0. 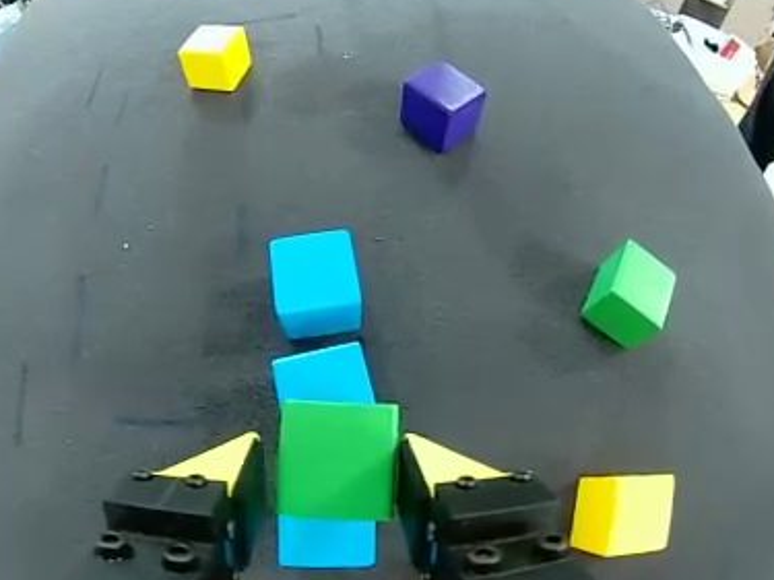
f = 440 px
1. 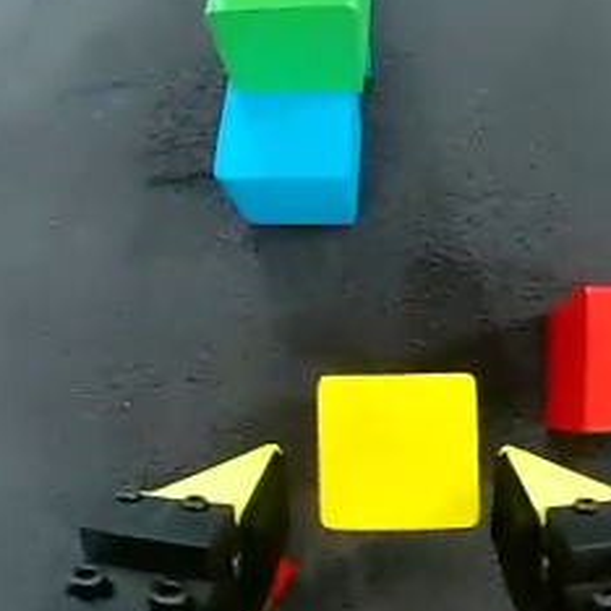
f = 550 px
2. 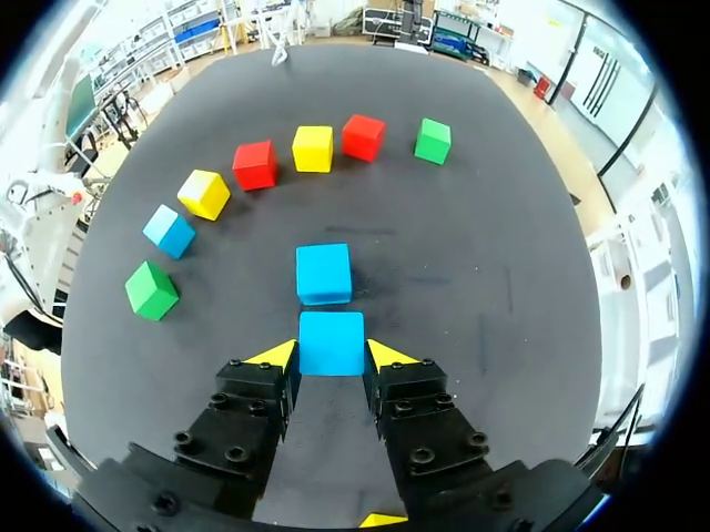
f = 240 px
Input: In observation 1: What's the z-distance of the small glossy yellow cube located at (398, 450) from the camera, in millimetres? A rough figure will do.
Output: 98 millimeters
